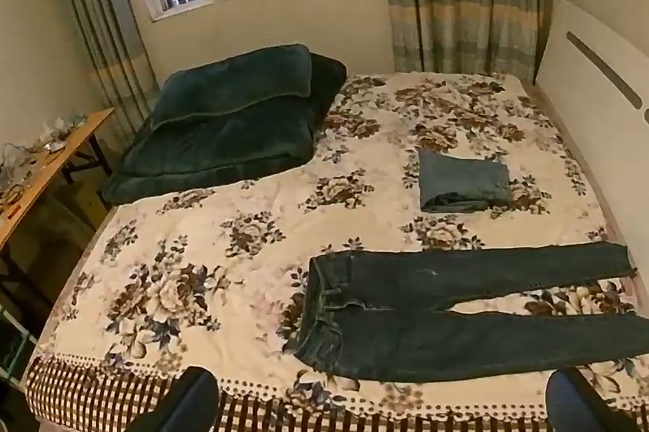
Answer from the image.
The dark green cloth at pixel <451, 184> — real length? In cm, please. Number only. 28.3
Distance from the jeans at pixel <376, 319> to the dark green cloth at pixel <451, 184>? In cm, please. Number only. 48.9
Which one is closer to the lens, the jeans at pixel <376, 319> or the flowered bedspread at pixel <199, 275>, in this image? jeans
